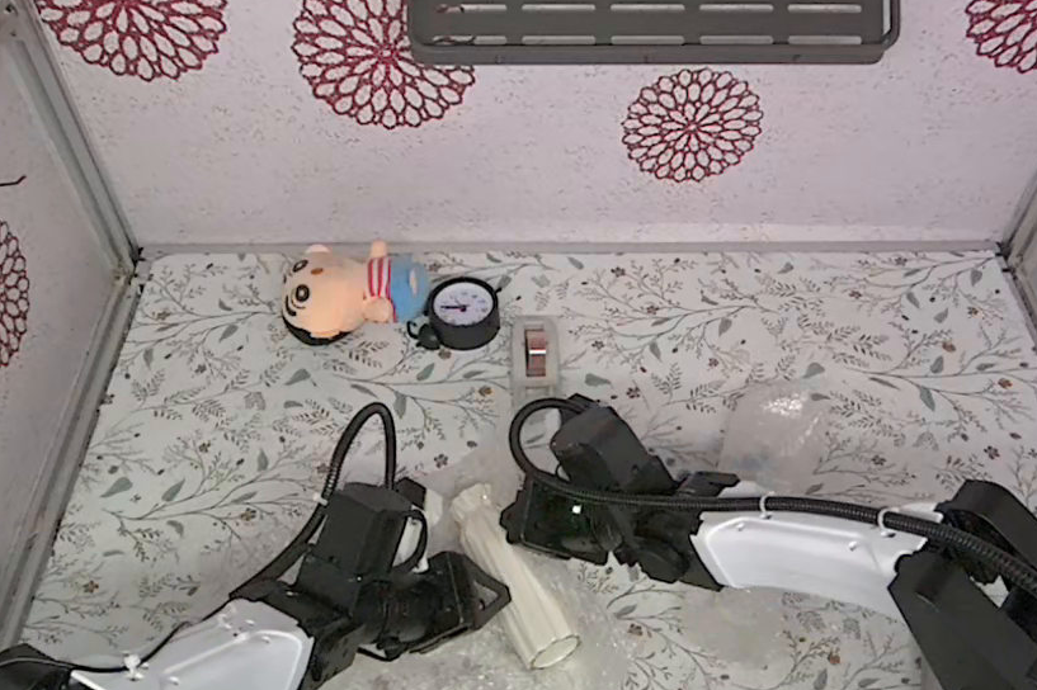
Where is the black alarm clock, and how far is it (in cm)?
(461, 312), 113.7 cm
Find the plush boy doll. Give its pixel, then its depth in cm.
(325, 297), 108.3 cm
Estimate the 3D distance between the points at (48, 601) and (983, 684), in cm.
84.1
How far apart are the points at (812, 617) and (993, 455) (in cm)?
30.0
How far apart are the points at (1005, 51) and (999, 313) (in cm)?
31.7
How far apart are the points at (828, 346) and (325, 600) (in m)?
0.69
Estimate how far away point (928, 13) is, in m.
1.03
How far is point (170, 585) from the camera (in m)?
0.95
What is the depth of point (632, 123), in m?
1.15
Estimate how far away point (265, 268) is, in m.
1.23
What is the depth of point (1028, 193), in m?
1.21
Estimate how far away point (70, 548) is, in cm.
96.7
